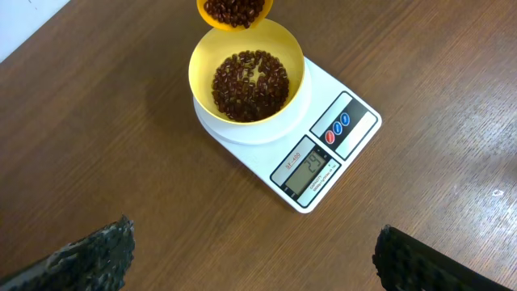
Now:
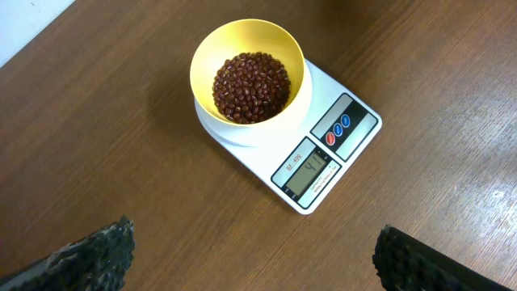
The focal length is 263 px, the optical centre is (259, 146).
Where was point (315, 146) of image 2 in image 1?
[314, 145]
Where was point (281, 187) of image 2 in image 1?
[280, 185]
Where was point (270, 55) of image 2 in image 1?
[269, 53]
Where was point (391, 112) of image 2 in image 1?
[391, 111]
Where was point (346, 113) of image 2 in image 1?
[345, 111]
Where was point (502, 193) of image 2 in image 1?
[501, 192]
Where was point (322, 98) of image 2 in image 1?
[322, 96]
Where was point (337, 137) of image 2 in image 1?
[336, 135]
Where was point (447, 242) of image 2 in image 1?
[446, 241]
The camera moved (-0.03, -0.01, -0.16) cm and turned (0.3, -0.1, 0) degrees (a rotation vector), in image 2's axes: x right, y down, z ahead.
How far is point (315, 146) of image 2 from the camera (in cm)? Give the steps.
Match in image 1: (314, 145)
Lens distortion: small
Corrected for the turn = (314, 145) rotated by (-0.3, 0.1, 0) degrees = (314, 146)
Parallax in x = 314 - 315 = -1 px, too small to triangulate
Depth: about 31.2 cm
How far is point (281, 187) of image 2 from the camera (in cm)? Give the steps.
Match in image 1: (280, 185)
Lens distortion: small
Corrected for the turn = (280, 185) rotated by (-0.3, 0.1, 0) degrees = (280, 186)
Parallax in x = 280 - 281 = -1 px, too small to triangulate
Depth: about 30.4 cm
